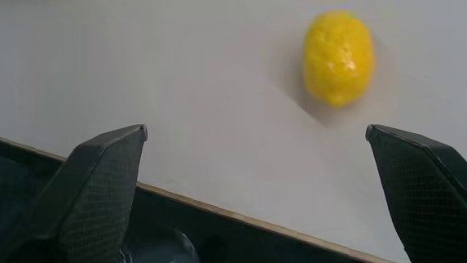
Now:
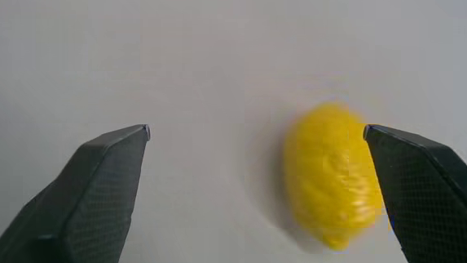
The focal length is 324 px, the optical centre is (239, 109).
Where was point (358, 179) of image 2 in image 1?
[343, 43]
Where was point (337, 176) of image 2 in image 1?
[329, 43]
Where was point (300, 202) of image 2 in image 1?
[305, 69]
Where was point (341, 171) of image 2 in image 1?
[331, 40]
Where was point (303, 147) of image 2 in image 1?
[308, 32]
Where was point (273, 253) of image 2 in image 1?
[292, 120]
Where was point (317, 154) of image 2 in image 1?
[316, 33]
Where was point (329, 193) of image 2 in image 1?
[323, 55]
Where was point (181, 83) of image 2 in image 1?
[236, 17]
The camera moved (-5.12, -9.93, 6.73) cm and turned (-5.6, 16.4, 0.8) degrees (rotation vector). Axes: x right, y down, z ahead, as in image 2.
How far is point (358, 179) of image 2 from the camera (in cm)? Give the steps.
Match in image 1: (343, 43)
Lens distortion: small
Corrected for the turn = (343, 43) rotated by (5.6, -16.4, -0.8) degrees = (247, 12)
Disparity in y = 12 - 179 = -167 px
Pixels from centre = 12 - 109 = -97 px
Depth = (focal length * move down - pixels from centre * move ahead) / disparity = (324 * (-9.93) - (-97) * 6.73) / (-167) = (-3217.32 - (-652.81)) / (-167) = -2564.51 / (-167) = 15.4 cm
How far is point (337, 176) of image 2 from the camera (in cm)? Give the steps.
Match in image 1: (329, 43)
Lens distortion: small
Corrected for the turn = (329, 43) rotated by (5.6, -16.4, -0.8) degrees = (234, 12)
Disparity in y = 12 - 176 = -164 px
Pixels from centre = 12 - 109 = -97 px
Depth = (focal length * move down - pixels from centre * move ahead) / disparity = (324 * (-9.93) - (-97) * 6.73) / (-164) = (-3217.32 - (-652.81)) / (-164) = -2564.51 / (-164) = 15.6 cm
